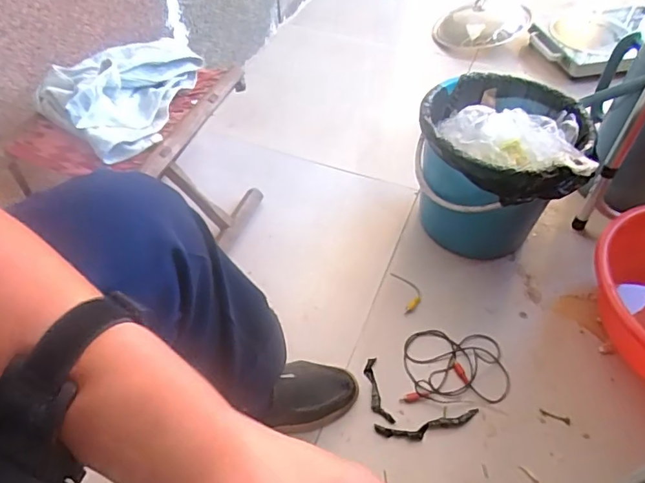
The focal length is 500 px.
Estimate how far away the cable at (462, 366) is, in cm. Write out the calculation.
Endpoints: (404, 369), (506, 369)
True size: about 16.1 cm
Size in pixels = 506 - 404 = 102 px
Depth = focal length * true size / size in pixels = 500 * 16.1 / 102 = 78.9 cm
